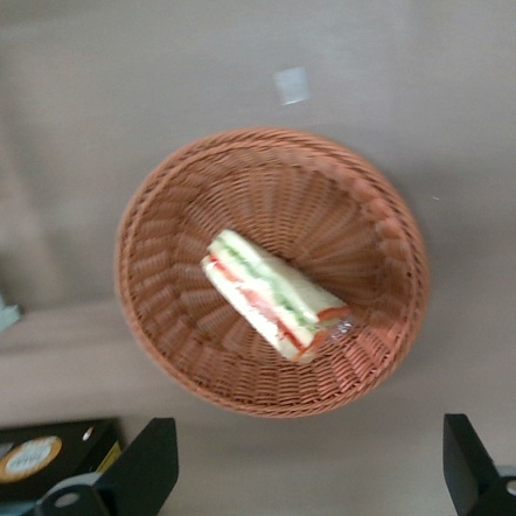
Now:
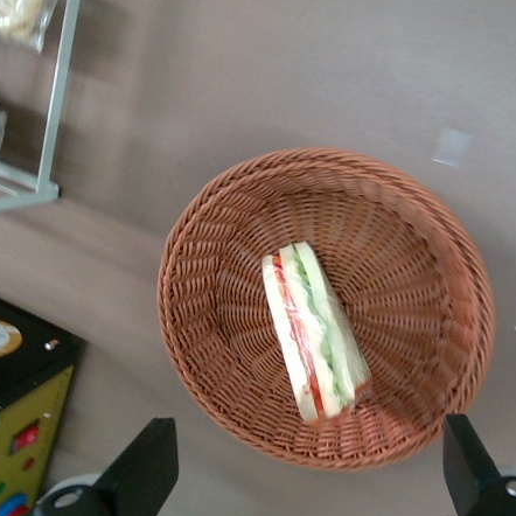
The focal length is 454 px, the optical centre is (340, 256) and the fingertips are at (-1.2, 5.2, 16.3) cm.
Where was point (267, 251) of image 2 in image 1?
[204, 255]
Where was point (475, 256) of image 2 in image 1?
[354, 157]
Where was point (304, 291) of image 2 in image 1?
[242, 266]
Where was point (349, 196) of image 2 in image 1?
[239, 173]
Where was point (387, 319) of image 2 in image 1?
[329, 252]
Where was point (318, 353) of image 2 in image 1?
[275, 305]
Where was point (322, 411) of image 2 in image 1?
[301, 345]
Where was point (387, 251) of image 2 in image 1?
[293, 198]
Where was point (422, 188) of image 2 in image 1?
[279, 129]
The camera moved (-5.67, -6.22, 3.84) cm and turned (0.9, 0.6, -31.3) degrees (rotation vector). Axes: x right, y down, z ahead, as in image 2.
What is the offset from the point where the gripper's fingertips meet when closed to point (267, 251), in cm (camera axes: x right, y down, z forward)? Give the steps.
Match in image 1: (204, 255)
Lens distortion: small
With the camera's turn undone = (204, 255) rotated by (-0.9, -0.6, 31.3) degrees = (218, 190)
Disparity in y = 190 − 251 = -61 px
Pixels from centre = 190 − 256 = -66 px
Depth = (focal length × move down − pixels from centre × move ahead) / disparity = (454 × (-6.22) − (-66) × 3.84) / (-61) = (-2823.88 − (-253.44)) / (-61) = -2570.44 / (-61) = 42.1 cm
Right of the camera = (x − centre x) × depth / focal length = (267 − 340) × 42.1 / 454 = -6.8 cm
Down from the camera = (y − centre y) × depth / focal length = (251 − 256) × 42.1 / 454 = -0.5 cm
Offset = (right, down, depth) − fingertips = (-6.8, -0.5, 42.1) − (-1.2, 5.2, 16.3) = (-5.6, -5.7, 25.8) cm
Between the fingers? no
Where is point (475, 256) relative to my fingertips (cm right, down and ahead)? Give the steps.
Match in image 1: (354, 157)
Lens distortion: small
With the camera's turn undone = (354, 157) rotated by (-0.9, -0.6, 31.3) degrees = (397, 184)
Disparity in x = 397 − 475 = -78 px
Pixels from centre = 397 − 340 = 57 px
Depth = (focal length × move right − pixels from centre × move ahead) / disparity = (454 × (-5.67) − 57 × 3.84) / (-78) = (-2574.18 − 218.88) / (-78) = -2793.06 / (-78) = 35.8 cm
Right of the camera = (x − centre x) × depth / focal length = (475 − 340) × 35.8 / 454 = 10.6 cm
Down from the camera = (y − centre y) × depth / focal length = (256 − 256) × 35.8 / 454 = 0.0 cm
Offset = (right, down, depth) − fingertips = (10.6, 0.0, 35.8) − (-1.2, 5.2, 16.3) = (11.8, -5.2, 19.5) cm
Between the fingers? no
